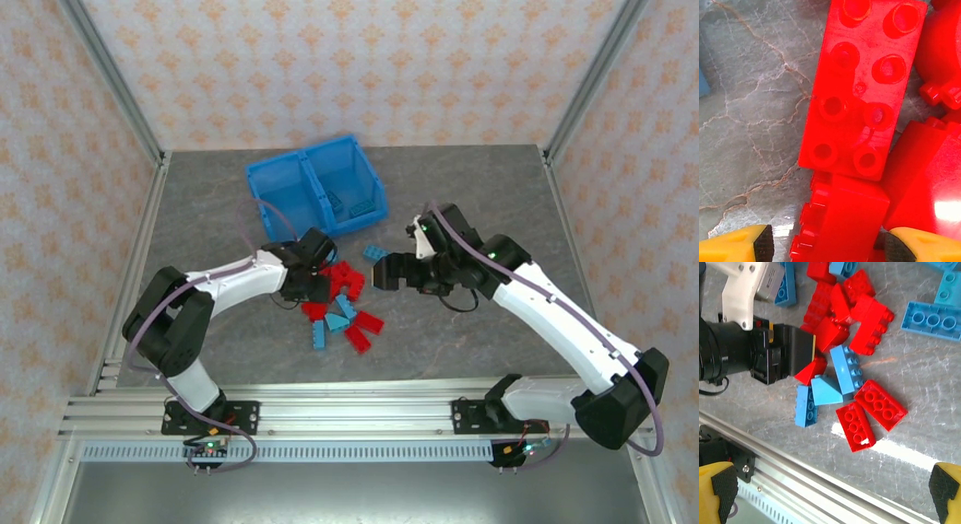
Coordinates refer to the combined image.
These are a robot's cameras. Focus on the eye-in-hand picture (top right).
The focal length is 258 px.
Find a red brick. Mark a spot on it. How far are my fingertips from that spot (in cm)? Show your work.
Where the fingertips would meet: pixel (831, 236), depth ~ 9.4 cm
Red brick: pixel (834, 245), depth ~ 9.0 cm
Ahead = object depth - fingertip depth = 9.0 - 9.4 = -0.4 cm
Right of the fingertips ~ 0.1 cm
Down from the fingertips ~ 0.2 cm
Total distance = sqrt(ahead**2 + right**2 + down**2) = sqrt((-0.4)**2 + 0.1**2 + 0.2**2) = 0.5 cm
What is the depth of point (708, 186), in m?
0.111
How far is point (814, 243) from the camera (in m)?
0.092
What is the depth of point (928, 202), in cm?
8.6
